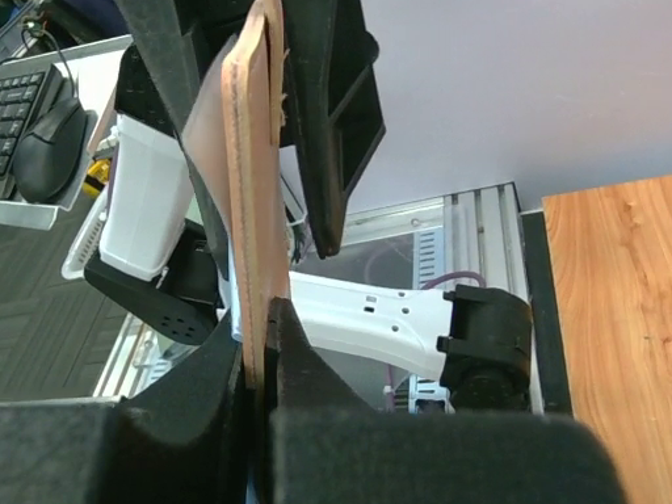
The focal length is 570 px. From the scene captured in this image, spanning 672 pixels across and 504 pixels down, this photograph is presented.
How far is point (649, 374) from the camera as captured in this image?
531 mm

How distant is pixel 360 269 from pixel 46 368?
6.281 ft

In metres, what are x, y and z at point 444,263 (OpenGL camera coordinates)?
(0.130, -0.013, -0.706)

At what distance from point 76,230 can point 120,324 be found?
0.95 m

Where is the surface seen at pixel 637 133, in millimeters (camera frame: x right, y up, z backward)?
(342, 136, -669)

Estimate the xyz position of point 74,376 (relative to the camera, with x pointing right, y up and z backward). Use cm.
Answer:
(-99.9, -47.2, -207.8)

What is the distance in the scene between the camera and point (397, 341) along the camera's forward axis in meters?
0.46

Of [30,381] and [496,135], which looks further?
[30,381]

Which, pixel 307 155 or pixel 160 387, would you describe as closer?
pixel 160 387

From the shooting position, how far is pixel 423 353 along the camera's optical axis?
45.5 cm

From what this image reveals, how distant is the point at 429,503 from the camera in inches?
1.24

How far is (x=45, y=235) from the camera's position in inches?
116.66

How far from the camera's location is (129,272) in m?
0.45

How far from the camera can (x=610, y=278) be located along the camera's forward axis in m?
0.61

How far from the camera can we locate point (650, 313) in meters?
0.57

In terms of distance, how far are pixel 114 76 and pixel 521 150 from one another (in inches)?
18.87

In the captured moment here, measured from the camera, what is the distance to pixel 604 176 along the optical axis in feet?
2.35

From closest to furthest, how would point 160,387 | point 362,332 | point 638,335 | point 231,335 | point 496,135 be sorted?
point 160,387 < point 231,335 < point 362,332 < point 638,335 < point 496,135

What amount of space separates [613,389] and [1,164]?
60.0 cm

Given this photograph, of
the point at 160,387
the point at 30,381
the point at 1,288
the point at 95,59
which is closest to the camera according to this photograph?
the point at 160,387

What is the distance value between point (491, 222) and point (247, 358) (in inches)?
25.90

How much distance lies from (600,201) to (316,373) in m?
0.67

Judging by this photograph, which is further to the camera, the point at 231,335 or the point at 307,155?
the point at 307,155
